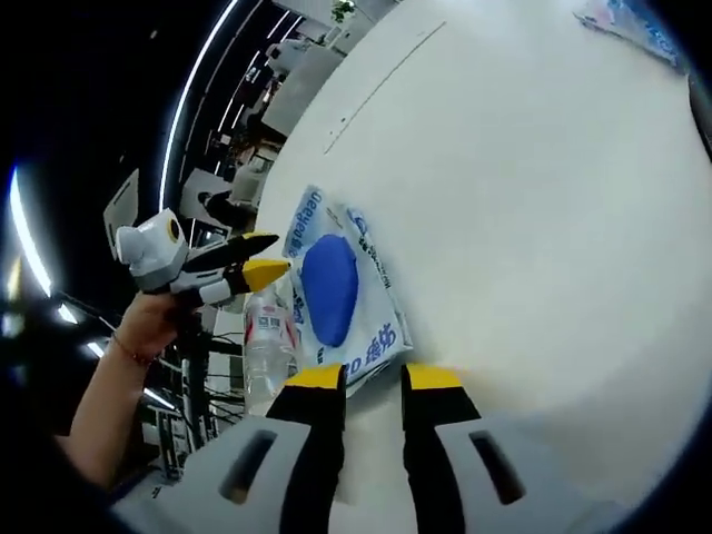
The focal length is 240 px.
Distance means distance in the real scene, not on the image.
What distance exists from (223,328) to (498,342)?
6.710 feet

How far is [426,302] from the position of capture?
0.13m

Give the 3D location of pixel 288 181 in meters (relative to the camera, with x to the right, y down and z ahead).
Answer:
(-0.184, -0.179, 0.499)

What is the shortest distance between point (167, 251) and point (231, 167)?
3.10m

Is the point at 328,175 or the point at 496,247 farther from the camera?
the point at 328,175

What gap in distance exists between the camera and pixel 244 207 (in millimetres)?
3103

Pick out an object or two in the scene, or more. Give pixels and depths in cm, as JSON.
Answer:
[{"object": "bottle", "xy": [267, 334], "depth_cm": 22.2}]

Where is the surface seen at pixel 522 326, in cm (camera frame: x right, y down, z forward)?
(6.5, 2.8, 8.1)

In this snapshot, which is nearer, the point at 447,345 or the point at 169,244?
the point at 447,345

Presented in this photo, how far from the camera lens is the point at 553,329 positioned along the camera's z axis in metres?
0.07

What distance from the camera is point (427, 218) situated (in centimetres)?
14.1

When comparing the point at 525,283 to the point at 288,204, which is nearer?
the point at 525,283

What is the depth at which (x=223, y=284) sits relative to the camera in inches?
8.01

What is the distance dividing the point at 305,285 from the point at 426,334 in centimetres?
14.1

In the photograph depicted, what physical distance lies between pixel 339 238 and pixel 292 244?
3.92 inches

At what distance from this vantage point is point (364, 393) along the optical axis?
0.469ft

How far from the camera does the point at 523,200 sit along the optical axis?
9.3 cm

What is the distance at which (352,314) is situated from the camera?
0.541 feet
